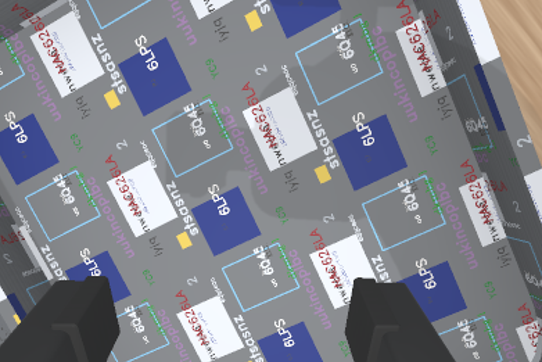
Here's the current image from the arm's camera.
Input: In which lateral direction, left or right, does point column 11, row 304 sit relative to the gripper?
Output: left
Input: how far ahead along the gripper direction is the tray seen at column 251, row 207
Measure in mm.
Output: 88 millimeters
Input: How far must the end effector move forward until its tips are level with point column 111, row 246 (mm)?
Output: 87 millimeters
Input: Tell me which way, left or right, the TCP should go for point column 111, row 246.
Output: left
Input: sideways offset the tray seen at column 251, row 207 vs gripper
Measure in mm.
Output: 5 millimeters right
